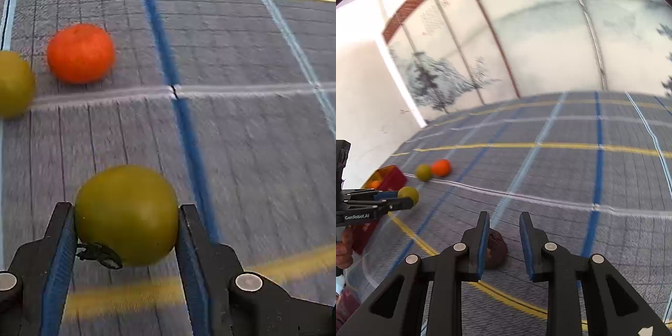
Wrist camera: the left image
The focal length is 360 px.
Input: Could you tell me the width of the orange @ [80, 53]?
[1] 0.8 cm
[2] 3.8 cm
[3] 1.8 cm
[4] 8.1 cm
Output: 2
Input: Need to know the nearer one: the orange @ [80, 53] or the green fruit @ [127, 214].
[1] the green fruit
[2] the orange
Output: 1
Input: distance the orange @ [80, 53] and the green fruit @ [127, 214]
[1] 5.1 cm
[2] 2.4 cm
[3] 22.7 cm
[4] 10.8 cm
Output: 4
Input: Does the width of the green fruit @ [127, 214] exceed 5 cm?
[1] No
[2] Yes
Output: 1
